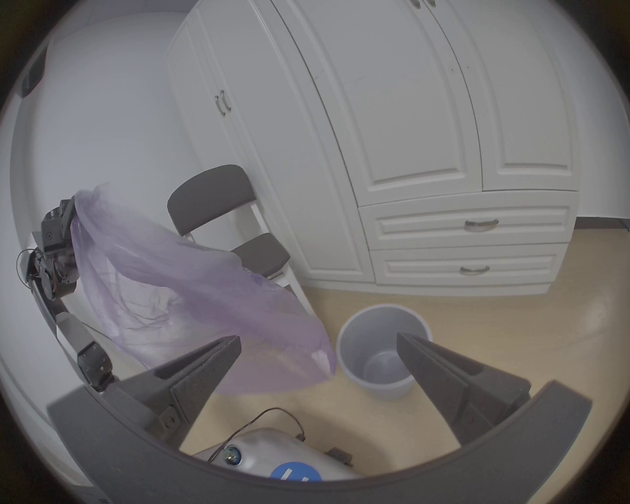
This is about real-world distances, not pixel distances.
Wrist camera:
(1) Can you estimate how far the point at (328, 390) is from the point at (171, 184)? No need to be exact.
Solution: Straight-line distance, the point at (171, 184) to the point at (328, 390): 122cm.
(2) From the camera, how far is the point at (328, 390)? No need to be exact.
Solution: The z-distance from the camera to the point at (328, 390) is 49cm.
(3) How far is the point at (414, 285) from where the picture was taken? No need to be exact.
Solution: The estimated depth of the point at (414, 285) from the camera is 66cm.
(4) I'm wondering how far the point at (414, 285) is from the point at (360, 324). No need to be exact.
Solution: distance from the point at (360, 324) to the point at (414, 285) is roughly 36cm
